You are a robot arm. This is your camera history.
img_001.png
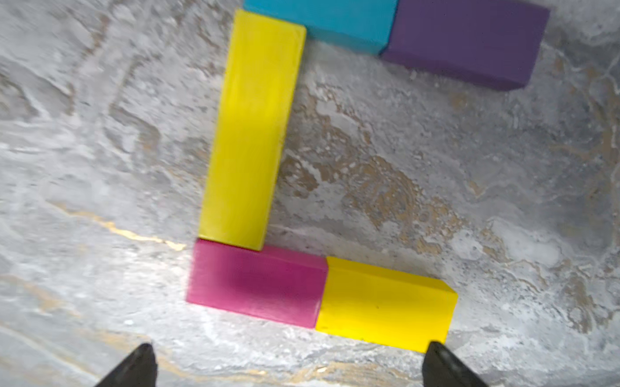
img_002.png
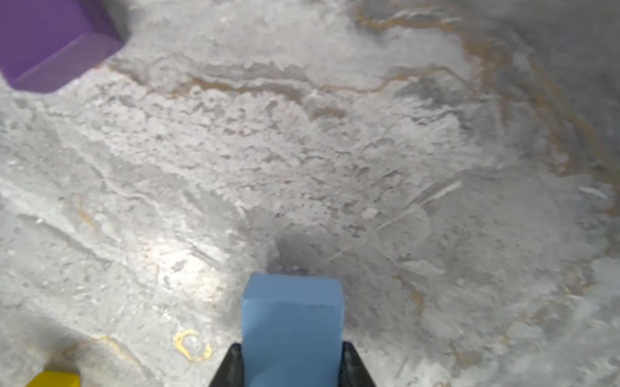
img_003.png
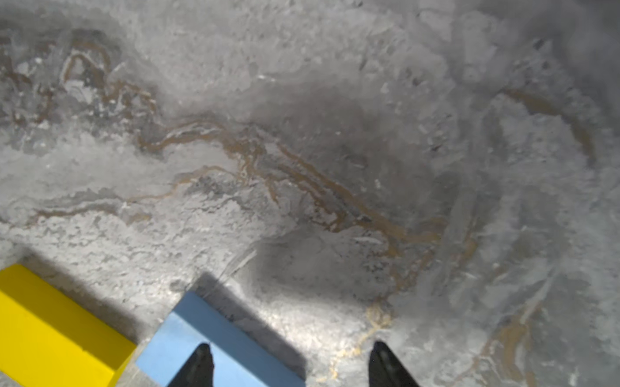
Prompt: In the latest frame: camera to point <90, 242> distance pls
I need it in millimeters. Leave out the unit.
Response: 115

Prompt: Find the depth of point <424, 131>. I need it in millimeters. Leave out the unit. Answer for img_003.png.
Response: 108

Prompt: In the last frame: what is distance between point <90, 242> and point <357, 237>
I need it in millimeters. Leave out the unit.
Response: 106

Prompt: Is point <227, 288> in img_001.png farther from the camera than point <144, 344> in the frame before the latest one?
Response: yes

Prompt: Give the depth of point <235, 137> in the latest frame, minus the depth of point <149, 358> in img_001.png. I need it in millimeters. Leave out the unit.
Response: 20

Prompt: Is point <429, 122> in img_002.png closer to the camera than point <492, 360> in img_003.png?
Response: yes

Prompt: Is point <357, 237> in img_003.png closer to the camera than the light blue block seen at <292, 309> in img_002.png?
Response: no

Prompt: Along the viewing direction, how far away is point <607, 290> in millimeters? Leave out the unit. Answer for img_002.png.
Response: 111

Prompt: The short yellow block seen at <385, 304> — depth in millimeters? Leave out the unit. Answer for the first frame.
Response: 138

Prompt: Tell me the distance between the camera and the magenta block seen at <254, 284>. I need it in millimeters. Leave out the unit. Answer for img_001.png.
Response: 131

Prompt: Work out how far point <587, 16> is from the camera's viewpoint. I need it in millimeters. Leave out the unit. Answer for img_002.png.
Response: 94

